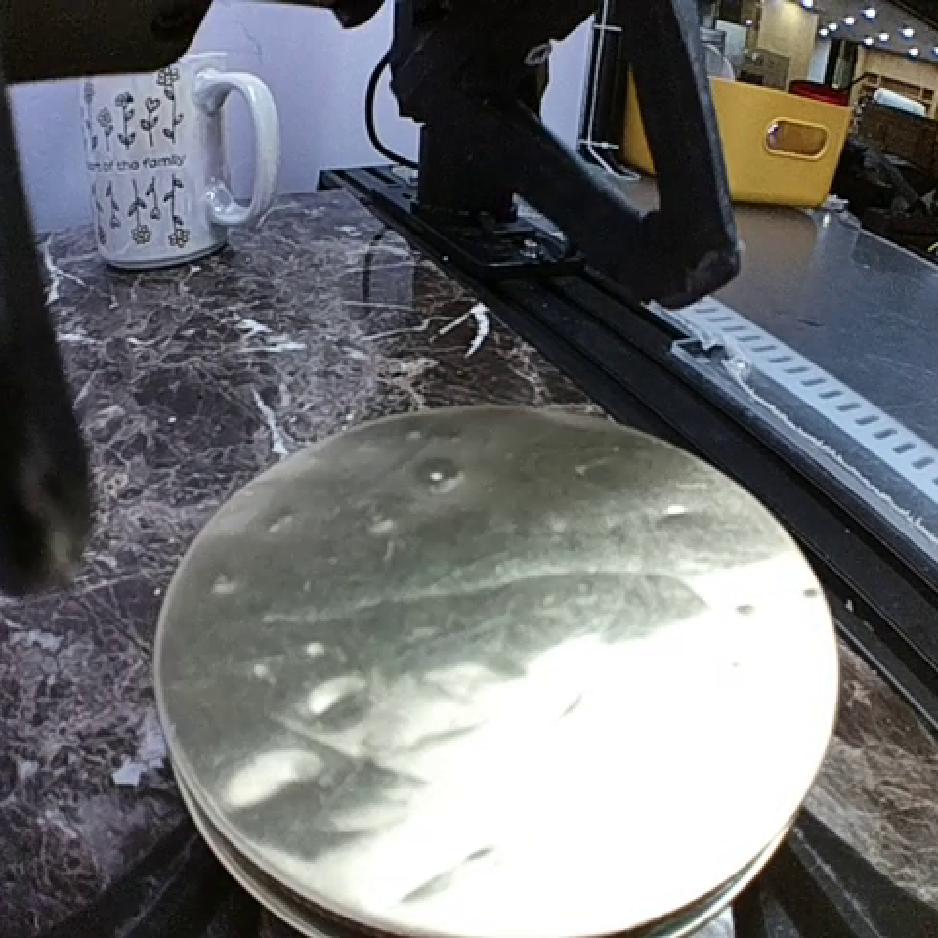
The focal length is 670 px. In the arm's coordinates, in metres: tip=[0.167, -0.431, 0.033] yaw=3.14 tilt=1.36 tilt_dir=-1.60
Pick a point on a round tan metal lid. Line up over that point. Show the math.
Round tan metal lid: at (499, 669)
Spot straight below the gripper: (497, 827)
Error right in the image: about -0.003 m
Error up in the image: about 0.000 m
Image right, in the arm's axes = (cos(yaw), sin(yaw)) = (cos(3.14), sin(3.14)) = (-1.000, 0.002)
Image up, in the arm's axes = (-sin(yaw), cos(yaw)) = (-0.002, -1.000)
Move = error right * image right + error up * image up = -0.003 * (-1.000, 0.002) + 0.000 * (-0.002, -1.000) = (0.003, 0.000) m
New position = tip + move = (0.167, -0.431) + (0.003, 0.000) = (0.170, -0.431) m
Length of the move = sqrt(0.003^2 + 0.000^2) = 0.003 m
Already lined up (within 0.02 m)? 0.003 < 0.02, so yes
